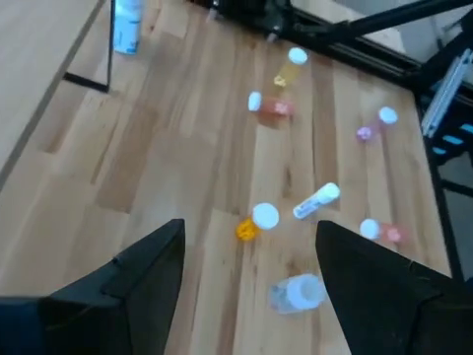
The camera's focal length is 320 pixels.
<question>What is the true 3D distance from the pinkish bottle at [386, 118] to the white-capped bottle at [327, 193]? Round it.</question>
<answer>20 cm</answer>
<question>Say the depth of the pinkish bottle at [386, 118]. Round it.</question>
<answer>46 cm</answer>
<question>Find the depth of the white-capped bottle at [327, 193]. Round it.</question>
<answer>35 cm</answer>
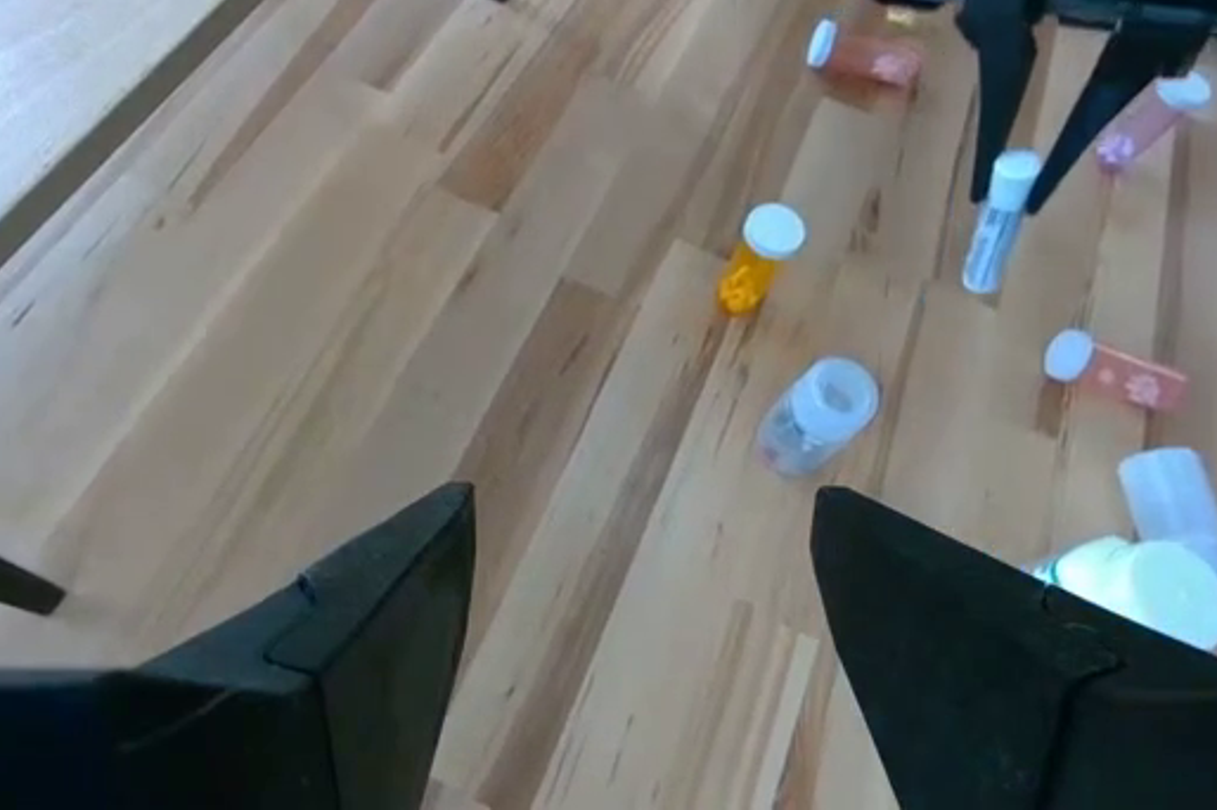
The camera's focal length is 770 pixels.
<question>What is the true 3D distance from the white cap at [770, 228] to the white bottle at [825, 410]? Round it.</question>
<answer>9 cm</answer>
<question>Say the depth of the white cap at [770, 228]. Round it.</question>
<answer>34 cm</answer>
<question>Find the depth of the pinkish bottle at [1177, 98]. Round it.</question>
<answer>42 cm</answer>
